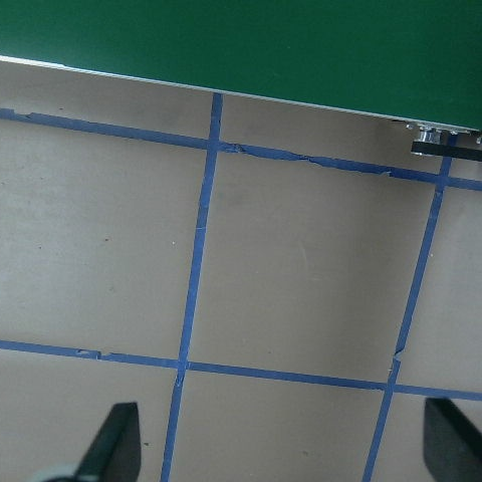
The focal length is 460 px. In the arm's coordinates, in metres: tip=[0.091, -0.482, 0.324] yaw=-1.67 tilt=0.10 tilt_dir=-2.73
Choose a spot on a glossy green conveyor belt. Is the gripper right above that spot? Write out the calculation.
Glossy green conveyor belt: at (457, 62)
Going straight down, the gripper lands at: (241, 242)
Error right in the image ≈ 0.179 m
Error up in the image ≈ 0.161 m
Image right, in the arm's axes = (cos(yaw), sin(yaw)) = (cos(-1.67), sin(-1.67)) = (-0.099, -0.995)
Image up, in the arm's axes = (-sin(yaw), cos(yaw)) = (0.995, -0.099)
Move = error right · image right + error up · image up = 0.179 · (-0.099, -0.995) + 0.161 · (0.995, -0.099) = (0.142, -0.194) m
Target = tip + move = (0.091, -0.482) + (0.142, -0.194) = (0.233, -0.676) m
Distance to move = √(0.142² + (-0.194)²) = 0.240 m
Lined up (within 0.02 m)? 0.240 ≥ 0.02, so no
